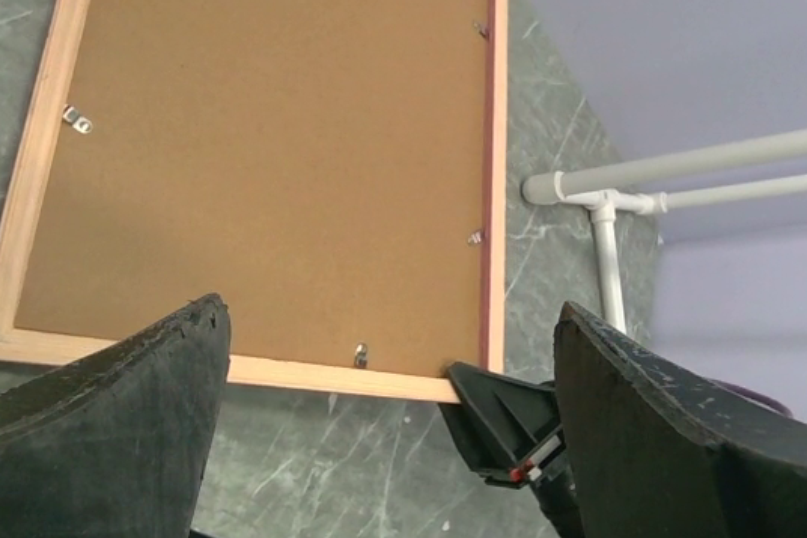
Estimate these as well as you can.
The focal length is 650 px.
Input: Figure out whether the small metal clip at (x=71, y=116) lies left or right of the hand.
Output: left
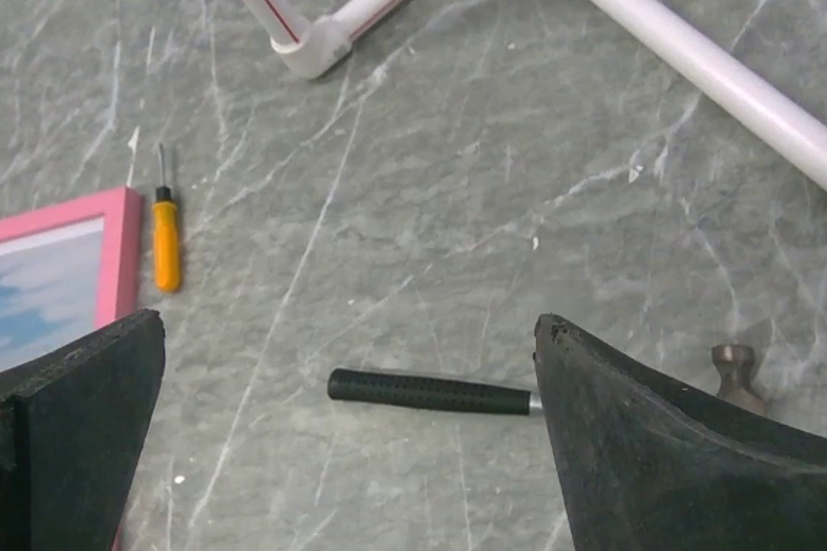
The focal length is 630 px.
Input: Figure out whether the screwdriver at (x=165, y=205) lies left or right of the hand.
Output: left
